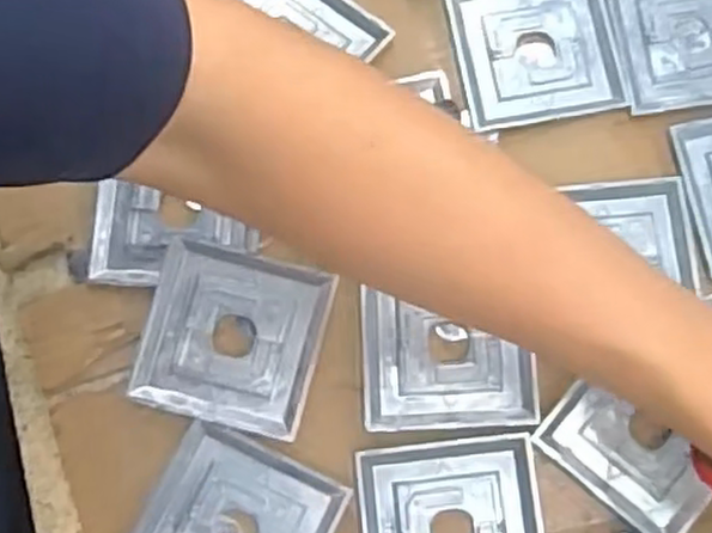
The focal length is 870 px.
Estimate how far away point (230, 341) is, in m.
0.456
